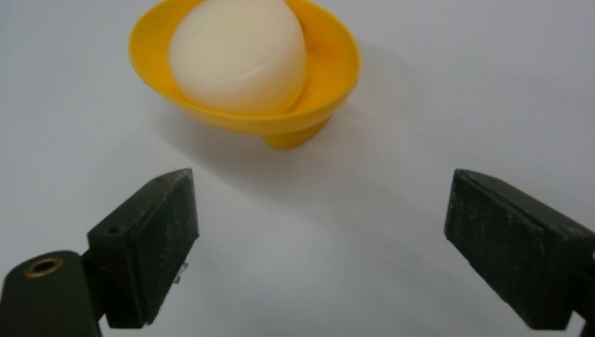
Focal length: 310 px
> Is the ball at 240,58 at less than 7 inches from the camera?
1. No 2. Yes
2
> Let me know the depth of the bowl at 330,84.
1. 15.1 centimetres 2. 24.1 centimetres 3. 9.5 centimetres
1
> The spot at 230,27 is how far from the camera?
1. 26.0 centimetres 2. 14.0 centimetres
2
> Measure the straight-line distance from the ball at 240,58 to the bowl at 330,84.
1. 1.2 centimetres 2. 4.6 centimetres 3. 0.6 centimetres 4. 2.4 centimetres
2
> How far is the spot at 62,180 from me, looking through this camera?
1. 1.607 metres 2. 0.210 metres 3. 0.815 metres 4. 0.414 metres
2
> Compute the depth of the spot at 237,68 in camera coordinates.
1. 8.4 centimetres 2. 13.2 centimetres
2
